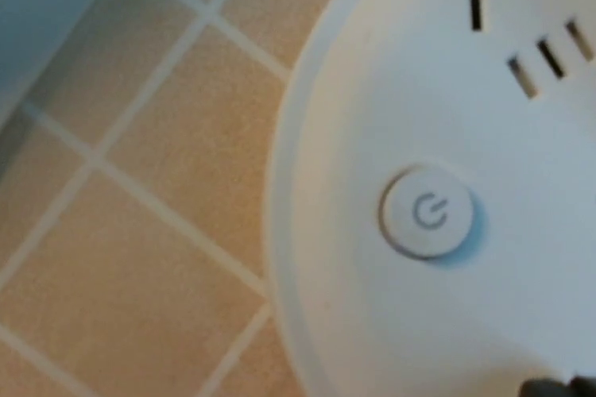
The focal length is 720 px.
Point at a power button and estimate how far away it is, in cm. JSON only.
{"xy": [425, 201], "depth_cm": 11.5}
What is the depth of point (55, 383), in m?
0.14
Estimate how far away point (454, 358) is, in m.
0.12
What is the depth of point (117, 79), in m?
0.14
